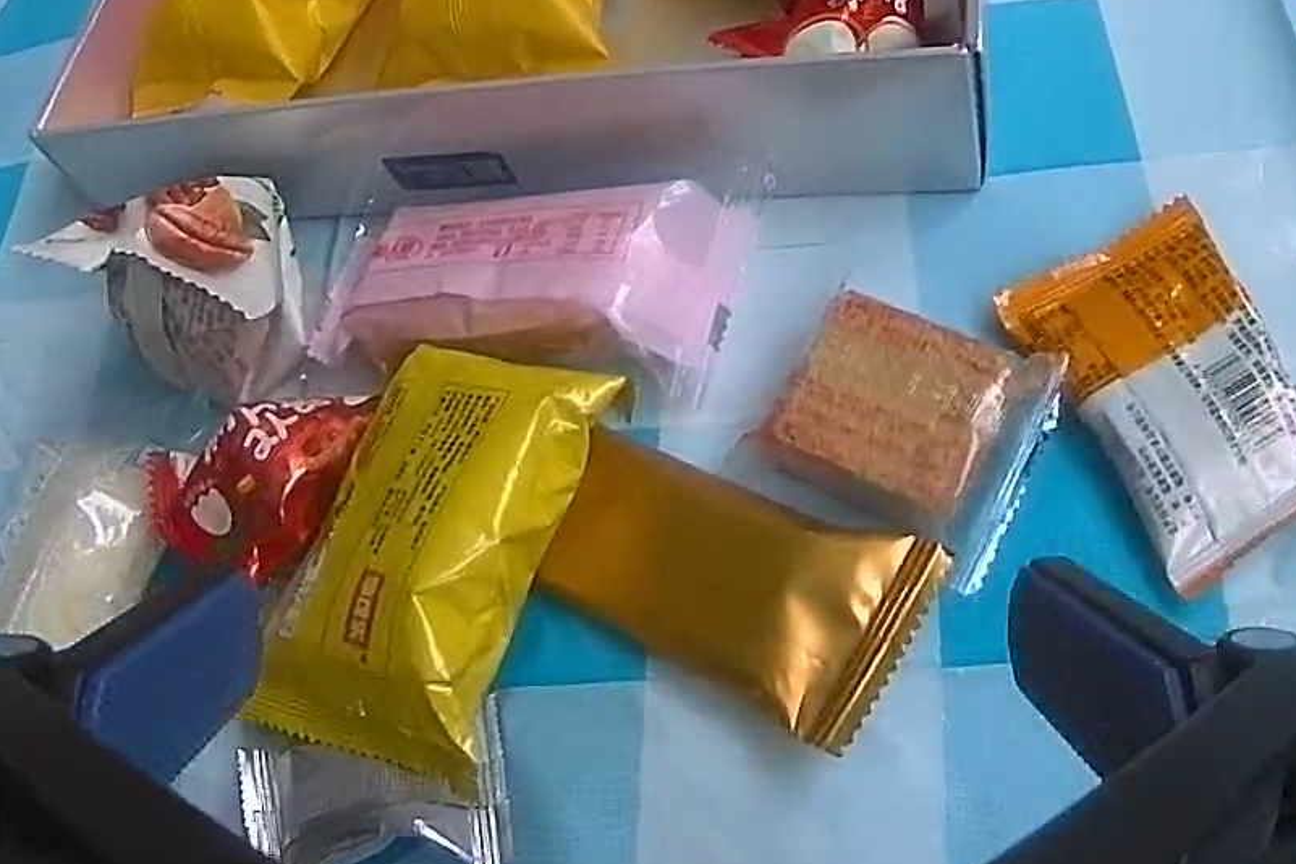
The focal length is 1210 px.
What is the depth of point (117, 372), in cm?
31.2
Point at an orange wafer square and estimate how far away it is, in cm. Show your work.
Location: (889, 408)
Opposite edges: (803, 352), (1024, 466)
Apparent size = sqrt((1024 - 803)^2 + (466 - 352)^2) = 249 px
Real size ≈ 4.8 cm
Distance from the camera = focal length * real size / apparent size = 1210 * 4.8 / 249 = 23.3 cm
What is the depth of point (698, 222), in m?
0.255
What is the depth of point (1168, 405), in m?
0.215
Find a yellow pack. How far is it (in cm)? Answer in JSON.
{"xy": [436, 537], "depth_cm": 21.5}
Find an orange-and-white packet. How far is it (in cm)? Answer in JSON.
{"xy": [1196, 392], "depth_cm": 21.4}
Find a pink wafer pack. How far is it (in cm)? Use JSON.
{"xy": [533, 279], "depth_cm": 24.9}
